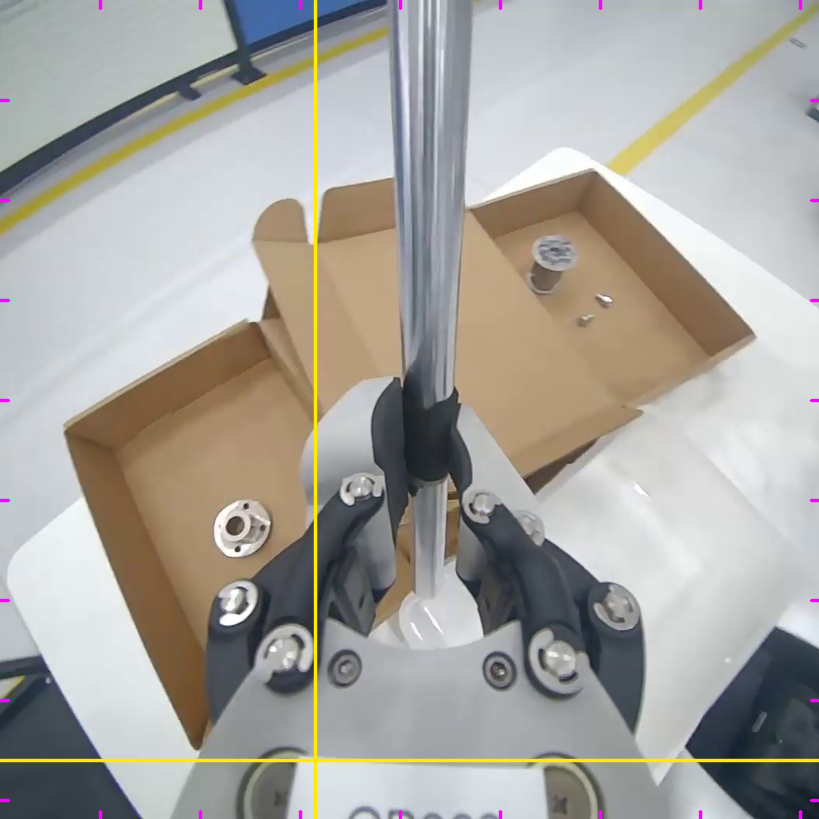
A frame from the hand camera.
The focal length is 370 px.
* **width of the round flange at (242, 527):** 60 mm
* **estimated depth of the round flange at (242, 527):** 382 mm
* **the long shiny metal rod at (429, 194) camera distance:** 86 mm
